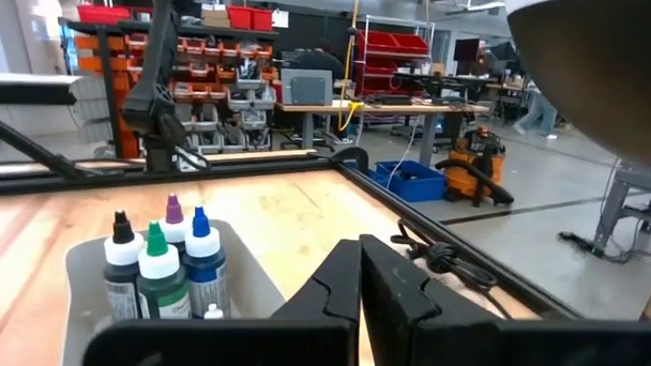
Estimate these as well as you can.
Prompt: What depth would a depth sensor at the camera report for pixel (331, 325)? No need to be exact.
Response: 3 centimeters.

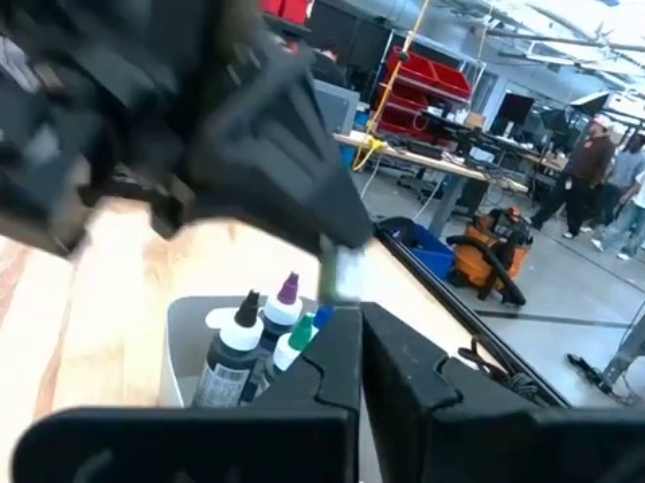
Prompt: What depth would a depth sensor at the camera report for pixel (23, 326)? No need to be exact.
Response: 35 centimeters.

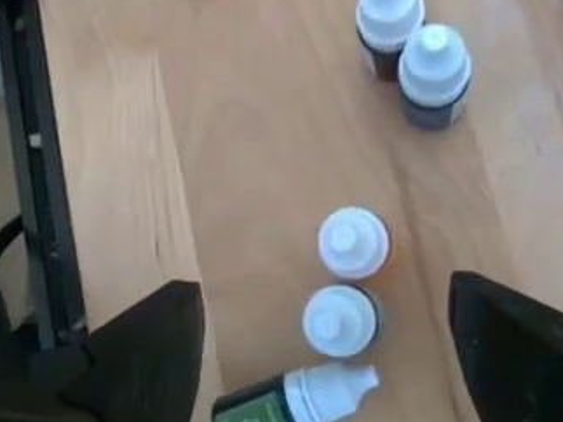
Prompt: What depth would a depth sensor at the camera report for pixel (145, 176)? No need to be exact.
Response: 19 centimeters.

